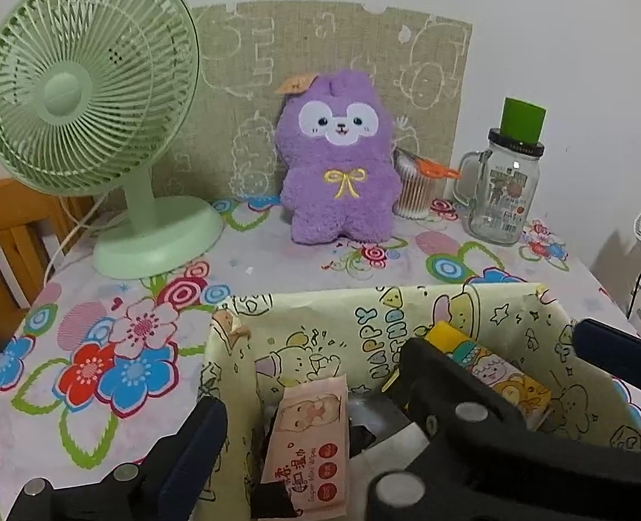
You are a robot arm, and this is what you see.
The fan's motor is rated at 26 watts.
Work out how much farther the green desk fan at column 93, row 130 lies from the camera than the yellow cartoon-print storage box at column 373, row 317 does.
=> Roughly 0.046 m.
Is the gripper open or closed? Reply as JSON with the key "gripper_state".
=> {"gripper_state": "open"}
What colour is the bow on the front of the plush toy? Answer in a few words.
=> Yellow
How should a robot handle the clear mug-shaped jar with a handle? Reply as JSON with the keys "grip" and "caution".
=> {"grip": "hold it firmly but gently around the body or by the handle", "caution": "keep it upright and avoid knocking it, as it may be breakable"}
Out of pixel column 341, row 164 and pixel column 547, row 124, which one is the farther away?
=> Pixel column 547, row 124.
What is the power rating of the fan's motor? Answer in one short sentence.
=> The fan's motor is rated at 26 watts.
Tell me which of the green lid at column 524, row 121 and pixel column 179, row 335 is more distant from the lens.
=> The green lid at column 524, row 121.
